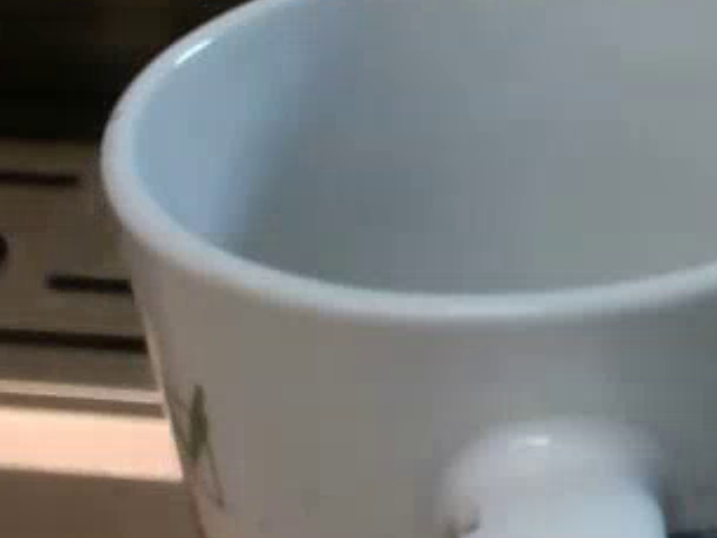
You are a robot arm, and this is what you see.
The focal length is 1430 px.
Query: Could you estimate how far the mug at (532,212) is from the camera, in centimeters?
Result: 17.7 centimeters
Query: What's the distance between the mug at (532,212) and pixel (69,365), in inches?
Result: 5.3 inches
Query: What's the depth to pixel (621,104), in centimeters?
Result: 16.7 centimeters
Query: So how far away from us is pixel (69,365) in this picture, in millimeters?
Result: 283 millimeters
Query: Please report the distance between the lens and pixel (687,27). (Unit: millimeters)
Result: 160 millimeters
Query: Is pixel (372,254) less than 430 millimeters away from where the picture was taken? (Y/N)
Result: Y
